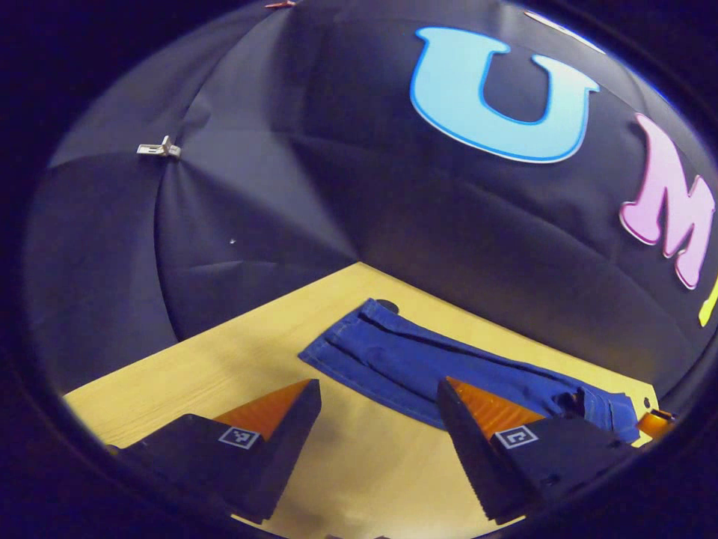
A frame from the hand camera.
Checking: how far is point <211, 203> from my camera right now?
Approximately 41.1 cm.
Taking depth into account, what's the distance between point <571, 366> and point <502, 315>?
Approximately 22.0 cm.
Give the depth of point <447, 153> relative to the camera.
Approximately 30.8 cm.
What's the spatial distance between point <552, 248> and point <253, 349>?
Approximately 47.0 cm.
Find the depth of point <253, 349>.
Approximately 25.6 cm.
